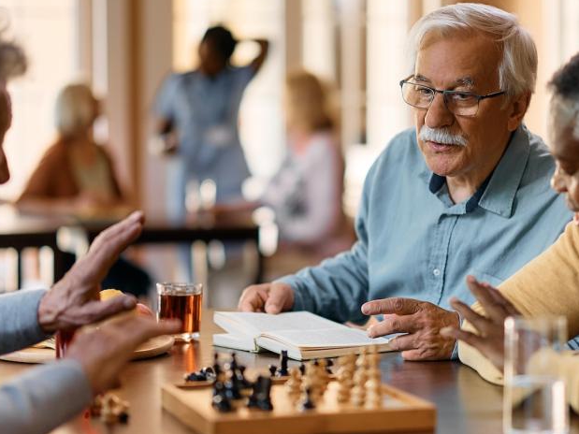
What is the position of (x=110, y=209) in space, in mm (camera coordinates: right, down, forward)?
(-802, -31, 5359)

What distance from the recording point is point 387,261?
2609mm

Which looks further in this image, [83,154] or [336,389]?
[83,154]

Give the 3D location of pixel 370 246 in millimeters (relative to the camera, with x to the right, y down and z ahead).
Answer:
(186, 67, 2691)

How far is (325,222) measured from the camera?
19.0 feet

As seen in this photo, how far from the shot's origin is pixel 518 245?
2.42 metres

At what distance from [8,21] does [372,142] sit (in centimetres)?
677

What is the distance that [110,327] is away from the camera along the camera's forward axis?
55.2 inches

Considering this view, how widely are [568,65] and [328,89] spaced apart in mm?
4427

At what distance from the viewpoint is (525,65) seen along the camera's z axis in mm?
2526

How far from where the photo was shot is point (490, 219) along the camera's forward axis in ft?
8.08

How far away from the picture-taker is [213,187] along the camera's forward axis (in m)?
7.00

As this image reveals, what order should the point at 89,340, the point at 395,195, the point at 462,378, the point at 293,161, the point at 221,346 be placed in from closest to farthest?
the point at 89,340 < the point at 462,378 < the point at 221,346 < the point at 395,195 < the point at 293,161

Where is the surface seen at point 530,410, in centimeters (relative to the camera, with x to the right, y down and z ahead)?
(28, 22, 135)

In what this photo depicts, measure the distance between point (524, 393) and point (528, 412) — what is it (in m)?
0.02

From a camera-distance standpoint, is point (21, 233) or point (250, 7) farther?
point (250, 7)

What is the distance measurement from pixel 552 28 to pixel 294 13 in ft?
5.51

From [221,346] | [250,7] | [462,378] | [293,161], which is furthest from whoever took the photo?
[250,7]

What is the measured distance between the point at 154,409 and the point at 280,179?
4422 mm

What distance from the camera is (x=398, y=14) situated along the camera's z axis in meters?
8.19

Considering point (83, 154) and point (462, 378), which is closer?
point (462, 378)

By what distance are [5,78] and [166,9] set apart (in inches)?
243

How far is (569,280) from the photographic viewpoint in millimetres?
1914
